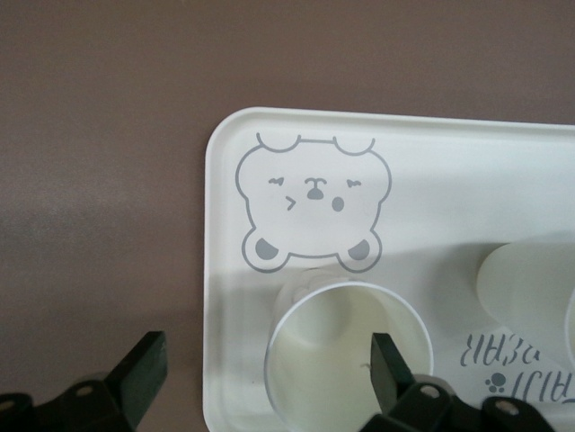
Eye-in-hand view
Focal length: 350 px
**Question:** how about point [456, 236], is it farther than 140 mm from the camera
True or false?
**Answer:** true

**Question:** Based on this photo, what's the distance between point [256, 177] and the cup at [346, 355] (millimeters)? A rough figure will do. Just the number.
**Answer:** 126

**Question:** need distance point [318, 353] to point [236, 246]
[millimeters] A rough figure will do. Just the number.
**Answer:** 88

**Question:** How far is the cup at [346, 355] from me, looking through this camera (millimeters)? A rough figure will do. Just the number.
**Answer:** 218

**Question:** How far away does point [318, 353] sit from the point where this was shot (millimeters)? A rough figure will do. Just the number.
**Answer:** 227

**Question:** If you stretched a string from point [508, 23] straight to point [456, 236], how long would it be (millimeters)? A rough figure will do. Just the number.
**Answer:** 152

**Question:** Depth of point [355, 390] from the viewer (millimeters)? A rough figure will do. Just the number.
**Answer:** 192

